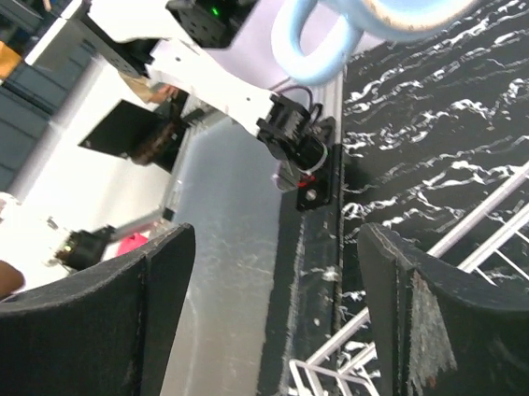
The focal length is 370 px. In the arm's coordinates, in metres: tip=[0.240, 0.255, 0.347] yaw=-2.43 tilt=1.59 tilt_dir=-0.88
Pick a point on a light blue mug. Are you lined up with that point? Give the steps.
Light blue mug: pixel (397, 0)
Going straight down, the gripper lands at: (493, 380)
Error right in the image: about 0.076 m (measured in the arm's xy plane; from this camera angle, the point appears left of the landing spot)
Error up in the image: about 0.073 m
Image right, in the arm's axes = (cos(yaw), sin(yaw)) = (cos(-2.43), sin(-2.43)) = (-0.757, -0.653)
Image up, in the arm's axes = (-sin(yaw), cos(yaw)) = (0.653, -0.757)
Move = error right * image right + error up * image up = 0.076 * (-0.757, -0.653) + 0.073 * (0.653, -0.757) = (-0.010, -0.105) m
Goal = tip + move = (0.240, 0.255) + (-0.010, -0.105) = (0.230, 0.150) m
Distance to move = sqrt((-0.010)^2 + (-0.105)^2) = 0.105 m
Lined up (within 0.02 m)? 0.105 >= 0.02, so no
